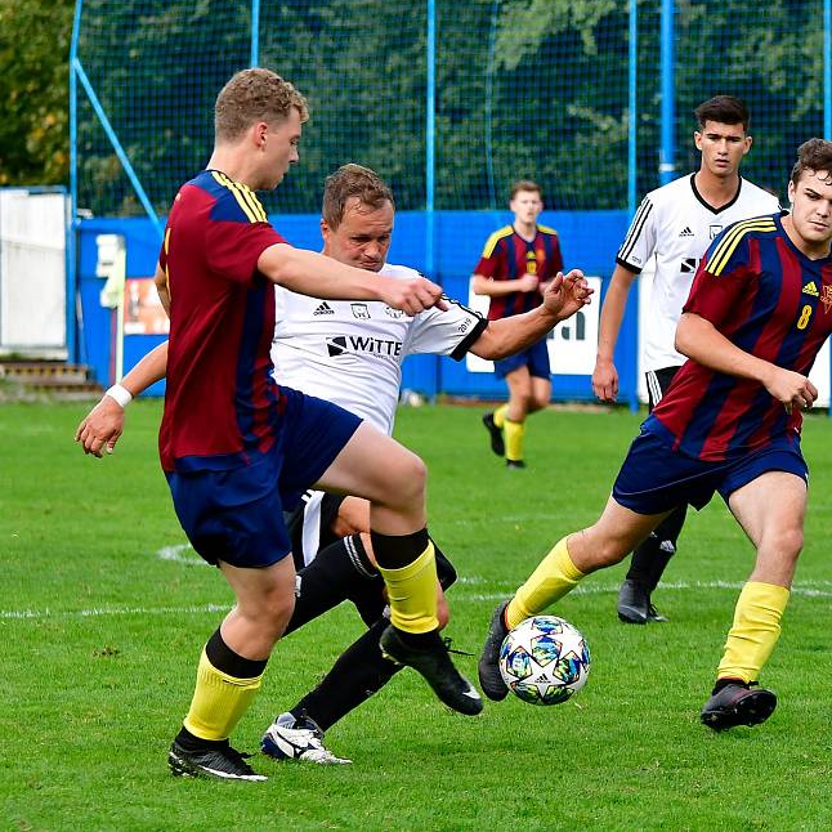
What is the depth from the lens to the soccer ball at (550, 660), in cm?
1139.1
